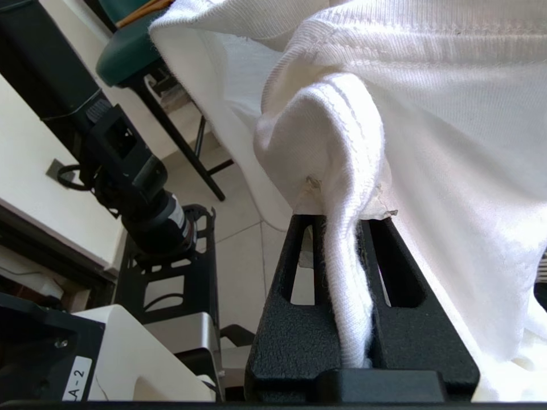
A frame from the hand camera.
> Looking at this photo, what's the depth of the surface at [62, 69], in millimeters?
396 mm
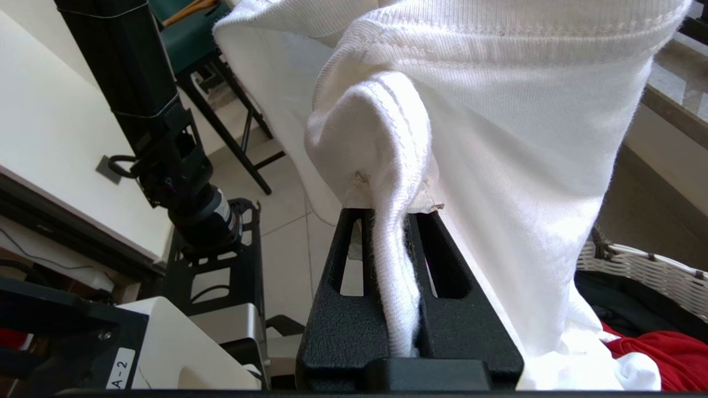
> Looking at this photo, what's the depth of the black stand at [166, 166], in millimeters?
467 mm
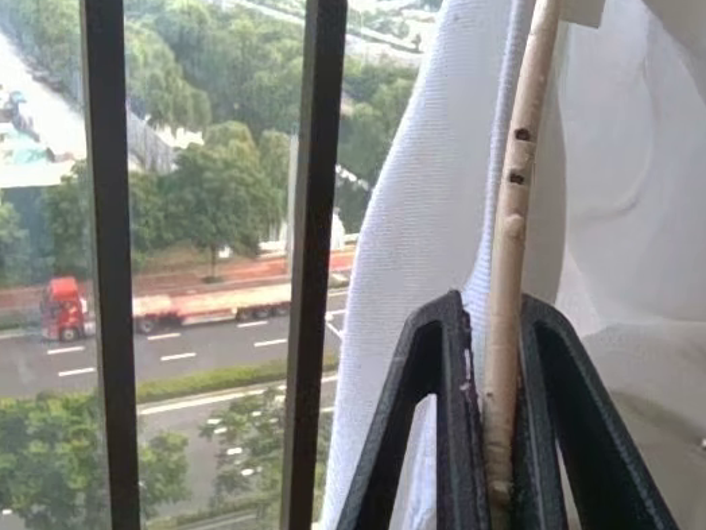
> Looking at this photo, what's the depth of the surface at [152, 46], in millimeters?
542 mm
